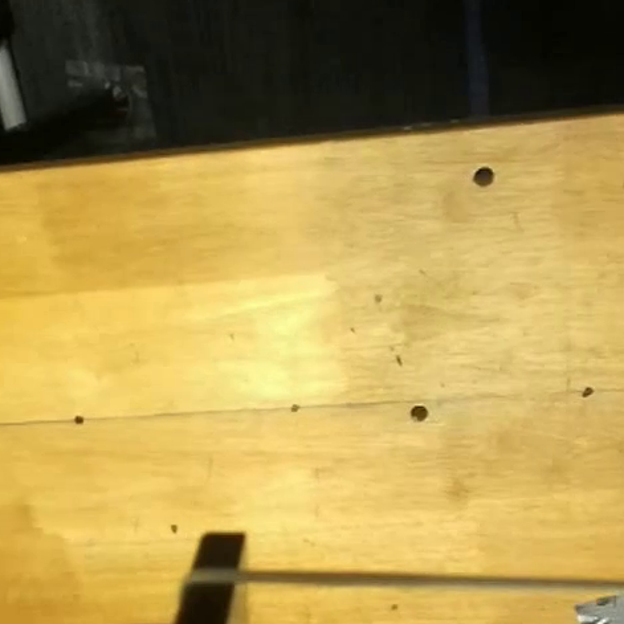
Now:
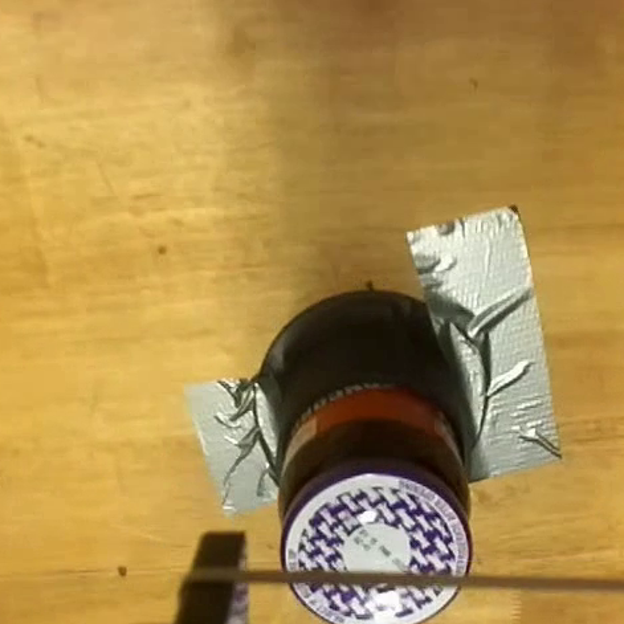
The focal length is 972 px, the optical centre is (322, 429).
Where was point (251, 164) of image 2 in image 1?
[461, 558]
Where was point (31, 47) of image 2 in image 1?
[311, 488]
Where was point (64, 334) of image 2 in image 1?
out of view
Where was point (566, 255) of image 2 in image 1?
out of view
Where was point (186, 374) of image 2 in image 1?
out of view
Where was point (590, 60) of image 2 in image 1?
out of view
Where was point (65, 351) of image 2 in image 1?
out of view
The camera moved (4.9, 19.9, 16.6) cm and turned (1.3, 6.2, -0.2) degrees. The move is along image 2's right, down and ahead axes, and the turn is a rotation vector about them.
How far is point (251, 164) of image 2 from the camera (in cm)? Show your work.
Same point in image 1: (461, 558)
Lens distortion: small
With the camera's turn undone = (461, 558) rotated by (-1.3, -6.2, 0.2) degrees = (355, 579)
Shift in y = 579 − 164 = 415 px
Pixels from centre = 579 − 429 = 150 px
Depth = (focal length × move down − pixels from centre × move ahead) ÷ shift = (972 × 19.9 − 150 × 16.6) ÷ 415 = (19342.8 − 2490) ÷ 415 = 16852.8 ÷ 415 = 40.6 cm
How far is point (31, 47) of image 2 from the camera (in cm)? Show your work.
Same point in image 1: (311, 488)
Lens distortion: small
With the camera's turn undone = (311, 488) rotated by (-1.3, -6.2, 0.2) degrees = (205, 510)
Shift in y = 510 − 47 = 463 px
Pixels from centre = 510 − 429 = 81 px
Depth = (focal length × move down − pixels from centre × move ahead) ÷ shift = (972 × 19.9 − 81 × 16.6) ÷ 463 = (19342.8 − 1344.6) ÷ 463 = 17998.2 ÷ 463 = 38.9 cm
